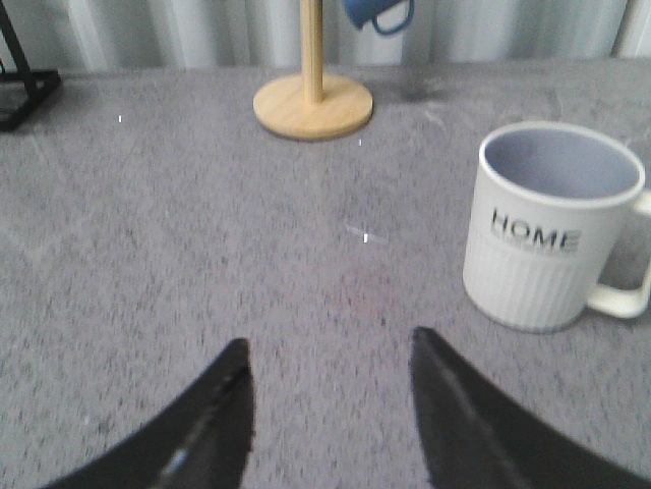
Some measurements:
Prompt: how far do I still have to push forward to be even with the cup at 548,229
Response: 14.4 cm.

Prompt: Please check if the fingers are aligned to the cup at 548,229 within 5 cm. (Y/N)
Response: N.

